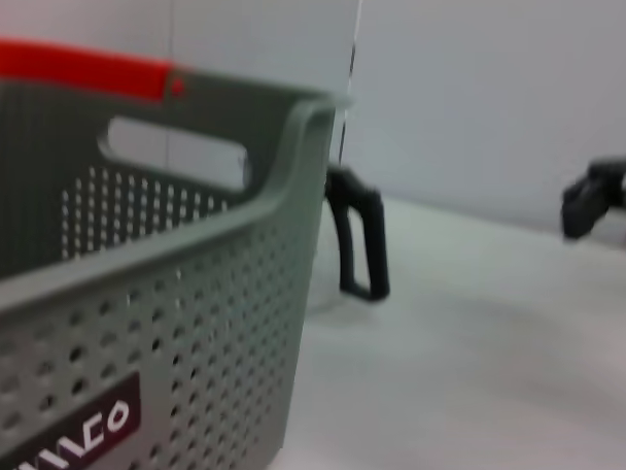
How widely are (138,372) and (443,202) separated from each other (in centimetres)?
72.0

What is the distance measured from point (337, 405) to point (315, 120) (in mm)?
208

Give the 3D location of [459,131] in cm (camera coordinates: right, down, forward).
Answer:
(19.4, -13.7, 83.4)

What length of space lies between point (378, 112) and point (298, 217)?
2.062 ft

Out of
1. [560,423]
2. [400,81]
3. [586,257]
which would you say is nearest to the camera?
[560,423]

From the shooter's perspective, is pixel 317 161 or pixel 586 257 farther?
pixel 586 257

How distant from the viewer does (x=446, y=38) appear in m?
0.808

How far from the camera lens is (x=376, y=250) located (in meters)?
0.479

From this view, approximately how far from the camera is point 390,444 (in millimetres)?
360

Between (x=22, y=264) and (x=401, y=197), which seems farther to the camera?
(x=401, y=197)

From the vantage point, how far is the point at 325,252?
64.6 cm

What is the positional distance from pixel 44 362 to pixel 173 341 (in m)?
0.052

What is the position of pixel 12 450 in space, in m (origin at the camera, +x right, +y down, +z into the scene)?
(-0.075, 0.054, 0.157)

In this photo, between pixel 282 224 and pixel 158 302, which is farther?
pixel 282 224

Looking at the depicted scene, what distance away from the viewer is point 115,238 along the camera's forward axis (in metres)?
0.398

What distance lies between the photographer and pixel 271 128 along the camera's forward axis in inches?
12.77

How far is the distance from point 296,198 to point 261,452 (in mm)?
125

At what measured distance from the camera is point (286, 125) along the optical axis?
237 mm

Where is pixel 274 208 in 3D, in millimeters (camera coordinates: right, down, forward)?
(-14, -10, 229)

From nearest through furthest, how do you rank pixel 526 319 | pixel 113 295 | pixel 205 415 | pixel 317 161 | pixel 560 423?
1. pixel 113 295
2. pixel 205 415
3. pixel 317 161
4. pixel 560 423
5. pixel 526 319

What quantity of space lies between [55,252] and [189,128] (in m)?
0.134

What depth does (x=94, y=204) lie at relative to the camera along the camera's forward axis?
1.309 feet

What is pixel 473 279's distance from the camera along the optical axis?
2.038 feet
